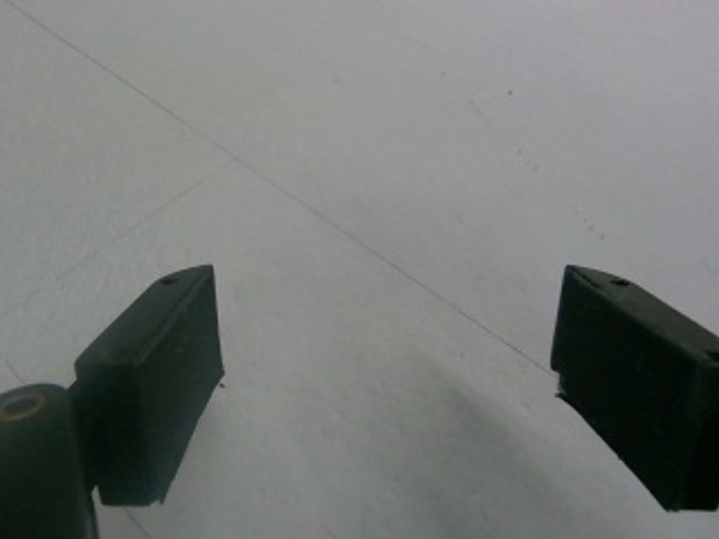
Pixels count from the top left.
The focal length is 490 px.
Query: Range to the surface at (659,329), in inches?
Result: Estimated at 2.9 in.
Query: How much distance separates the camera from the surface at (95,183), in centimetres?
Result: Roughly 16.3 cm.
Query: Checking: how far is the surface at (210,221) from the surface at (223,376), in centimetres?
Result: It's about 5.5 cm.
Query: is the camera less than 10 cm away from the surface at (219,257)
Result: no
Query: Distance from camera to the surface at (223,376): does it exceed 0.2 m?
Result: no
